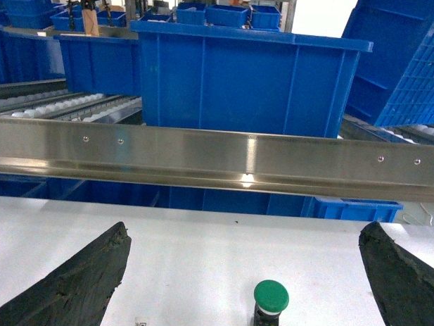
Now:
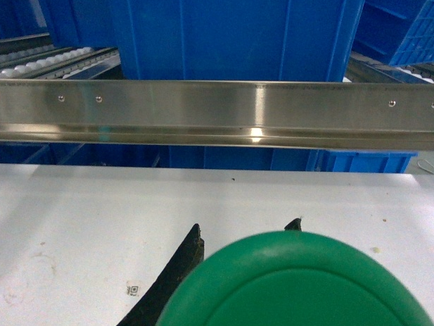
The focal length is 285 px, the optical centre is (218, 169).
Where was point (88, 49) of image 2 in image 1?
[101, 95]
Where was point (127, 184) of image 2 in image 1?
[135, 222]
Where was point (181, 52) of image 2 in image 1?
[198, 105]
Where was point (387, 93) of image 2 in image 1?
[376, 149]
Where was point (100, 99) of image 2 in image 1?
[122, 142]
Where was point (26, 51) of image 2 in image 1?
[42, 93]
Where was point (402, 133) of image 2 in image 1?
[391, 185]
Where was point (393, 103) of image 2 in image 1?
[381, 158]
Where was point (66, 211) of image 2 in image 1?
[74, 246]
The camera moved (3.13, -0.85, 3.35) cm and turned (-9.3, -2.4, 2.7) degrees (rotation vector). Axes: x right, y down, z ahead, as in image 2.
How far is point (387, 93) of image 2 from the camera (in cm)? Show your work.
Same point in image 1: (376, 149)
Lens distortion: small
Without the rotation = (376, 149) rotated by (9.3, 2.4, -2.7) degrees = (394, 92)
Shift in x = 394 − 387 = 7 px, too small to triangulate
Depth ≈ 37.1 cm
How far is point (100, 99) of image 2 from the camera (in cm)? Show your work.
Same point in image 1: (122, 142)
Lens distortion: small
Without the rotation = (122, 142) rotated by (9.3, 2.4, -2.7) degrees = (130, 99)
Shift in x = 130 − 100 = 30 px
Pixels from centre = 130 − 218 = -88 px
Depth = (focal length × move right − pixels from centre × move ahead) ÷ shift = (285 × 3.13 − (-88) × 3.35) ÷ 30 = (892.05 − (-294.8)) ÷ 30 = 1186.85 ÷ 30 = 39.6 cm
